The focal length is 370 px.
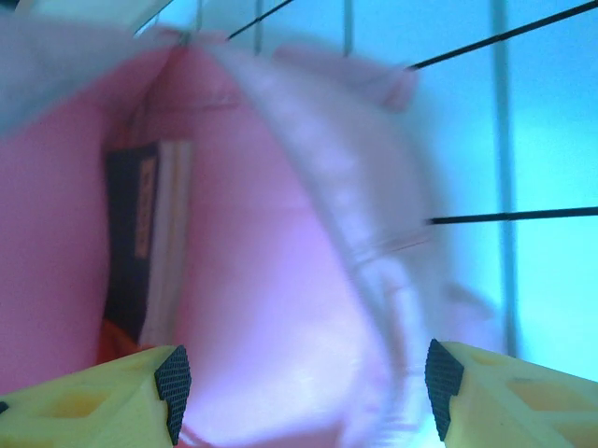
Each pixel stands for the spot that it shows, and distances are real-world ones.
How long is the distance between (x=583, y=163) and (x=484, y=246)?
59 mm

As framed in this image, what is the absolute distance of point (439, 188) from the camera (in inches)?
8.59

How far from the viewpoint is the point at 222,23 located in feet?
1.247

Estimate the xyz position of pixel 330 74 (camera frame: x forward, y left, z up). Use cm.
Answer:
(28.0, -2.4, 11.7)

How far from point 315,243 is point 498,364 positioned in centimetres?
16.9

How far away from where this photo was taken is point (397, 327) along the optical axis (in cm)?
20.2

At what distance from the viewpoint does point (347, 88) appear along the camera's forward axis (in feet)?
0.878

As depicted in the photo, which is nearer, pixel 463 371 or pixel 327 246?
pixel 463 371

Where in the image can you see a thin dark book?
(141, 246)

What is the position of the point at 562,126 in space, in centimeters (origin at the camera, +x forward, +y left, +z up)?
(18.0, -13.0, 5.0)

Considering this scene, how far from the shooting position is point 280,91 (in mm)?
216

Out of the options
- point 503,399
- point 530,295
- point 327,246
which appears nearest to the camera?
point 503,399

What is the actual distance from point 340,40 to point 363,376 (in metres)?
0.237

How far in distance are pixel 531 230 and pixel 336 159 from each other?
0.349ft

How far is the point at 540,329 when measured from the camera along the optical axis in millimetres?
180

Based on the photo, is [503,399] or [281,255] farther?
[281,255]

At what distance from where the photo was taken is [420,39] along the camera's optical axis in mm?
233

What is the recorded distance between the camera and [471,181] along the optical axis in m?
0.207
